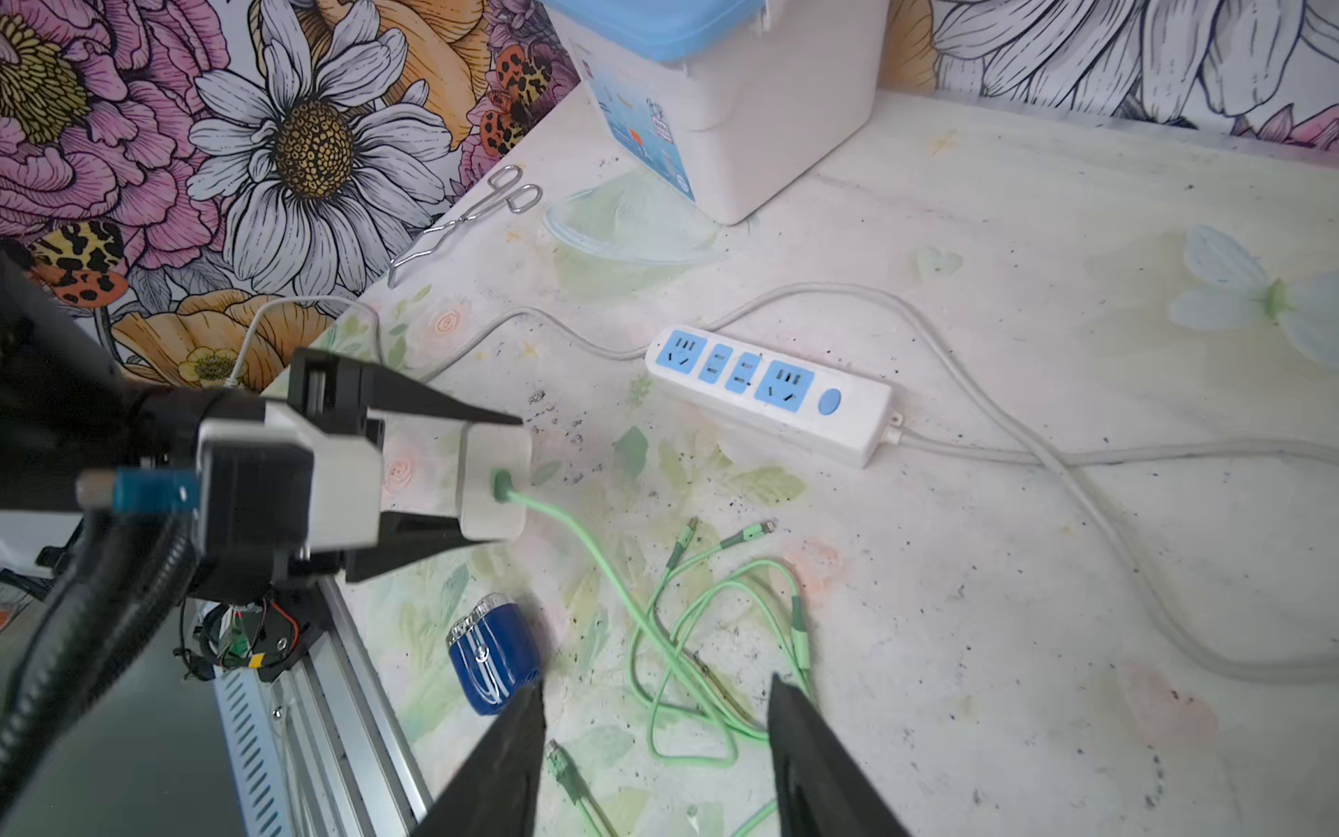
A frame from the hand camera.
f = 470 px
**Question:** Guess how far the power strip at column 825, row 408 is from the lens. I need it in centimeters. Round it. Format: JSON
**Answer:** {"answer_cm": 33}

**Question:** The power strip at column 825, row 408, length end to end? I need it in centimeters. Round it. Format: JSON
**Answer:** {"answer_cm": 19}

